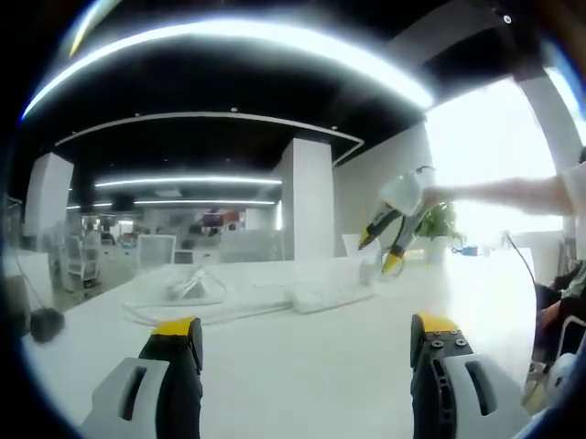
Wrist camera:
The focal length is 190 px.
distance from camera to the spot at 147,181? Answer in centimetres. Format: JSON

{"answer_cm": 362}

How much farther from the camera is the spot at 367,211 than the spot at 272,273? Answer in centimetres. Format: JSON

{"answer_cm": 255}

Which of these two is further from the camera: the spot at 274,157, the spot at 184,332? Format: JSON

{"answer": "spot at 274,157"}

The spot at 367,211 to the spot at 274,157, how far? Answer in centimetres. Format: JSON

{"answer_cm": 213}

